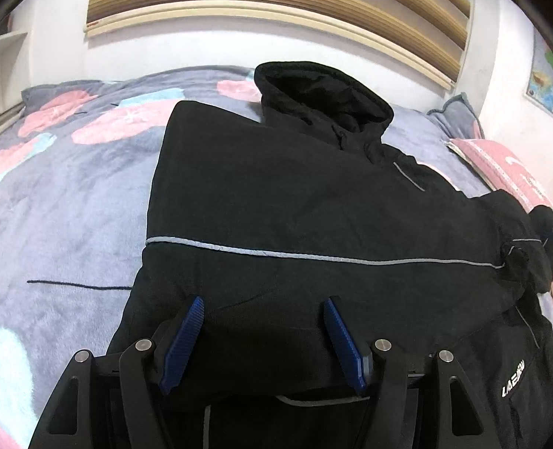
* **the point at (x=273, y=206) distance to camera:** 157 mm
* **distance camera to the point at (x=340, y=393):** 88 mm
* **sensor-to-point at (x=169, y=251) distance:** 123 mm
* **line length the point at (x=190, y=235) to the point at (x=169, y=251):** 17 mm
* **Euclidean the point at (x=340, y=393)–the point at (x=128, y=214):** 196 mm
